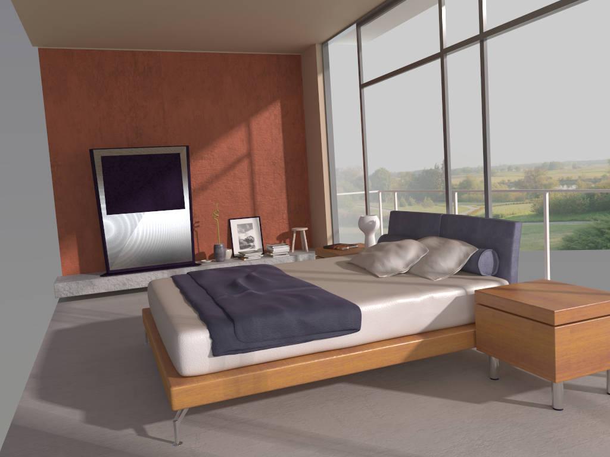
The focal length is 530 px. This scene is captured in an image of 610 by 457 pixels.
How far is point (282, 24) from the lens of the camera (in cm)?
627

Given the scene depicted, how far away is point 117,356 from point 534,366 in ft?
10.1

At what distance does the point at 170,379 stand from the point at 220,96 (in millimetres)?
5328

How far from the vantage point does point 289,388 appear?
3.36m

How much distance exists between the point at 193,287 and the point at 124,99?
404 cm

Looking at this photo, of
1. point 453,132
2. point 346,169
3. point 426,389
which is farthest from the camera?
point 346,169

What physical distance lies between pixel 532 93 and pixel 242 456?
2251 cm

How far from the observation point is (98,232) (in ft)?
22.8

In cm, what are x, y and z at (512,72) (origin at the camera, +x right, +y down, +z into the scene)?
(862, -649, 2193)

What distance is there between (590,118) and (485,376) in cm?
2131

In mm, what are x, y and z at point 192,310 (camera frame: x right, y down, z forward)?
(-689, 500, 3225)

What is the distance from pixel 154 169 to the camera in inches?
266

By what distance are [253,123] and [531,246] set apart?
18224mm

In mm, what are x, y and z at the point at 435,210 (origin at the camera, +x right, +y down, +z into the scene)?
(5794, -809, 23517)

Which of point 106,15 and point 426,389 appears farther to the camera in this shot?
point 106,15

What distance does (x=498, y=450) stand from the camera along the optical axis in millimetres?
2472

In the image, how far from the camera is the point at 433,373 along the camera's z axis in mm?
3455

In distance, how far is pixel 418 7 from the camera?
594 centimetres

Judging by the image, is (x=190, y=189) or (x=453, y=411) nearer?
(x=453, y=411)

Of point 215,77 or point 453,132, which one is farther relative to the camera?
point 453,132

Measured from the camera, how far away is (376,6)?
5822 mm

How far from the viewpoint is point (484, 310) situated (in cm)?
323

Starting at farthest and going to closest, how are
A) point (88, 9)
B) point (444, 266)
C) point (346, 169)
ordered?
point (346, 169) > point (88, 9) > point (444, 266)
